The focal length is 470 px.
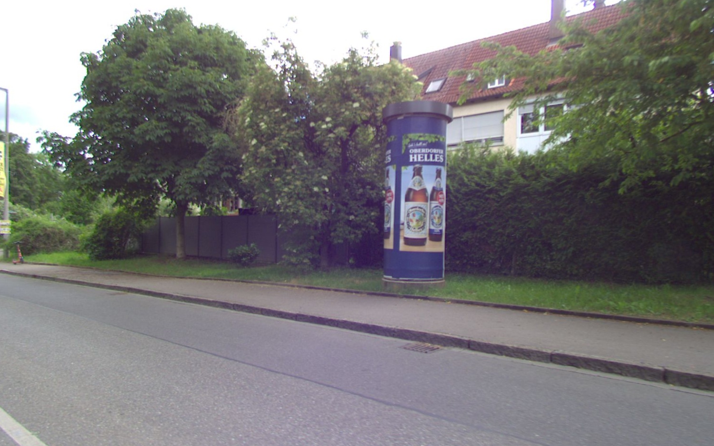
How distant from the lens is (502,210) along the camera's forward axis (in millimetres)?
12395

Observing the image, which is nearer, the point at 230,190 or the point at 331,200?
the point at 331,200

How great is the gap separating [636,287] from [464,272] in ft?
13.5

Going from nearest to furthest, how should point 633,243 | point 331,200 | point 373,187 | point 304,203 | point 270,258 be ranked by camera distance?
point 633,243 → point 304,203 → point 373,187 → point 331,200 → point 270,258

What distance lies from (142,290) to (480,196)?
933 cm

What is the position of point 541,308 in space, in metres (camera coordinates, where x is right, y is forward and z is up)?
(3.20, 8.36, -1.44)

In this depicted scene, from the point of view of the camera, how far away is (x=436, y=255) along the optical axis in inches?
412

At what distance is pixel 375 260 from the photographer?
1544 cm

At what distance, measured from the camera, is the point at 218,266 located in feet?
62.0

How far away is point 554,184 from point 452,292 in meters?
3.89

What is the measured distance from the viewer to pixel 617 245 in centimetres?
1079

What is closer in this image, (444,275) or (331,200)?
(444,275)

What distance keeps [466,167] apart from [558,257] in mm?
3300

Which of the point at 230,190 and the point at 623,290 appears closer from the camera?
the point at 623,290

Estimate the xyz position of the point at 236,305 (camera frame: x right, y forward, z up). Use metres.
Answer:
(-2.49, 9.74, -1.66)

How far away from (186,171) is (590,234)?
12842 millimetres

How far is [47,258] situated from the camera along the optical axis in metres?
26.1

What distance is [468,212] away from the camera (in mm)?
12808

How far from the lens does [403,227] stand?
34.1 ft

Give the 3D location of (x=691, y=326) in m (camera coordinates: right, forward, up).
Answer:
(4.78, 6.95, -1.43)

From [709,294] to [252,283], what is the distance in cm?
1027

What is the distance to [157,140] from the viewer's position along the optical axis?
51.6 feet

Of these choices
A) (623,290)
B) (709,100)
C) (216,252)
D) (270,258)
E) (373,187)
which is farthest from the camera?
(216,252)
